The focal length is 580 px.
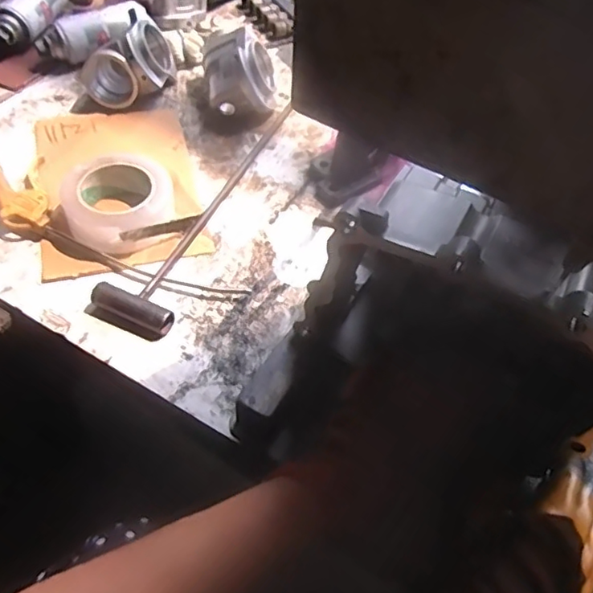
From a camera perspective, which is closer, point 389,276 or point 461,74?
point 461,74

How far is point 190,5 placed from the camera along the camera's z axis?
0.899 meters

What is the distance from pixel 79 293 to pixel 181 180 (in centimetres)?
20.6

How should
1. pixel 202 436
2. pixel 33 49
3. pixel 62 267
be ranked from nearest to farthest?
1. pixel 62 267
2. pixel 33 49
3. pixel 202 436

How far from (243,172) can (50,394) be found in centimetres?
47.8

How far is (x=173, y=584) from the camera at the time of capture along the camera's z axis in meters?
0.329

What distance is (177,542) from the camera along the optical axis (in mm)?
346

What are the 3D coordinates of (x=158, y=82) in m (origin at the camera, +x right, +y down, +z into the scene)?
(-0.190, -0.295, 0.792)

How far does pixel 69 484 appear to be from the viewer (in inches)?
35.21

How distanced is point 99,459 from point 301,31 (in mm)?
844

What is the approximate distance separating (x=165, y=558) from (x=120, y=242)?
372mm

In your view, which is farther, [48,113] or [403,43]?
[48,113]

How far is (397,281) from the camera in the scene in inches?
19.93

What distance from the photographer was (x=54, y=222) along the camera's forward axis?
2.130 feet

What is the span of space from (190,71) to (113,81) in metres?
0.115

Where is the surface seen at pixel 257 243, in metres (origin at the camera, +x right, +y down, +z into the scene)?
(-0.045, -0.062, 0.666)

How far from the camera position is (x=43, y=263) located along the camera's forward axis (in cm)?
63.1

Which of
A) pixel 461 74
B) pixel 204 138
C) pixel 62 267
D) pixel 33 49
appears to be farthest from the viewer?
pixel 33 49

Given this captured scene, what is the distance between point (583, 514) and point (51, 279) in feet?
1.774

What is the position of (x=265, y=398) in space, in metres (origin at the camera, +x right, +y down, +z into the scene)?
(-0.025, 0.082, 0.466)

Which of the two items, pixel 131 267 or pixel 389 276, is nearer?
pixel 389 276

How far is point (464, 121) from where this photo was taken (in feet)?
0.738

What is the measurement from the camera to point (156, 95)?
804mm
